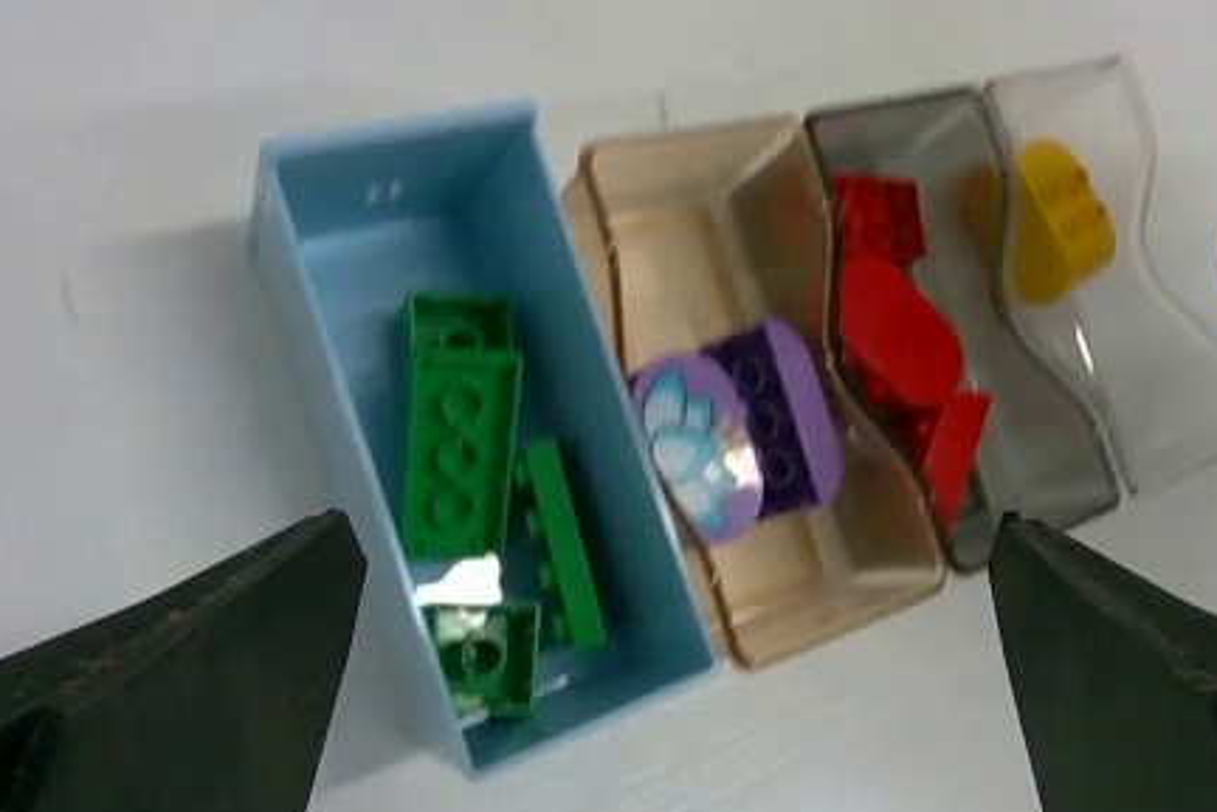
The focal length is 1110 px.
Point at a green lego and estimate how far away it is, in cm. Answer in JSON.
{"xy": [463, 390], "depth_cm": 32.7}
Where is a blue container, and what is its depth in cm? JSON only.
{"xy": [438, 204], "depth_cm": 35.1}
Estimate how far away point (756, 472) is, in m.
0.36
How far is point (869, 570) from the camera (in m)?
0.39
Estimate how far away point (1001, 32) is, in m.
0.50
